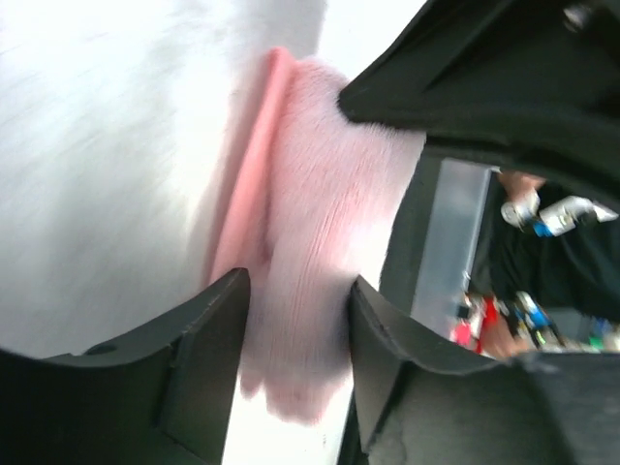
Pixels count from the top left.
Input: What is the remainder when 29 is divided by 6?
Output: The remainder is 5, because 6 multiplied by 4 is 24.
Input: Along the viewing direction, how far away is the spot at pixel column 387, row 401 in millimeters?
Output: Approximately 72 mm.
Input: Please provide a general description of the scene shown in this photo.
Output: A soft pink and white item is held between dark gripper fingers against a pale surface. Another dark, out-of-focus object reaches in from the upper right and touches the item. Blurred, colourful objects are visible against a dark area on the right.
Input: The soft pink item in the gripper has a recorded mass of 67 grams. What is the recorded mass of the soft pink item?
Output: 67 grams.
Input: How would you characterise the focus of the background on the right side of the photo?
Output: Blurred and out of focus.
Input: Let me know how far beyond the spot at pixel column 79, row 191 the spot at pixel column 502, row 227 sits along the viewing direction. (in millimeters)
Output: Roughly 919 mm farther from the camera.
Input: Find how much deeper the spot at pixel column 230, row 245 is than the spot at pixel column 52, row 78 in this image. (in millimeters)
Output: Depth difference is 57 mm.
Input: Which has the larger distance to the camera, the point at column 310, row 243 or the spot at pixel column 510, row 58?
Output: The point at column 310, row 243 lies farther out.
